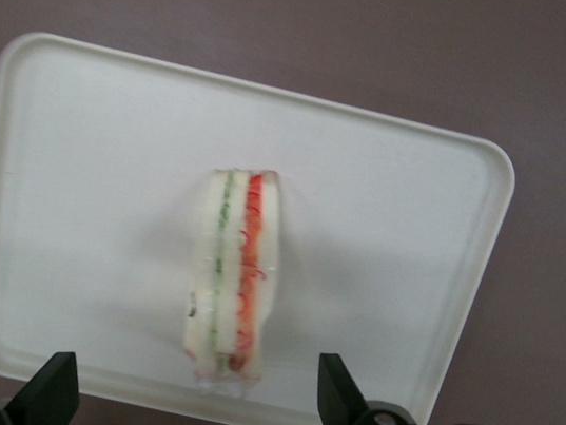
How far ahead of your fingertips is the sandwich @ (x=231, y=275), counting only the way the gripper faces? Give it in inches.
3.9 in.

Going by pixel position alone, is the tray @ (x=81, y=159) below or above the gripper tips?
Above.

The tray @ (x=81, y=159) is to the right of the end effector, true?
No.

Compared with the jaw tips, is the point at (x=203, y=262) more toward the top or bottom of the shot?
Top.

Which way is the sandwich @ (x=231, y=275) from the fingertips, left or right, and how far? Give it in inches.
0.5 in to the right.

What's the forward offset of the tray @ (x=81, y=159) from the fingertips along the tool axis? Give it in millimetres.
158 mm.

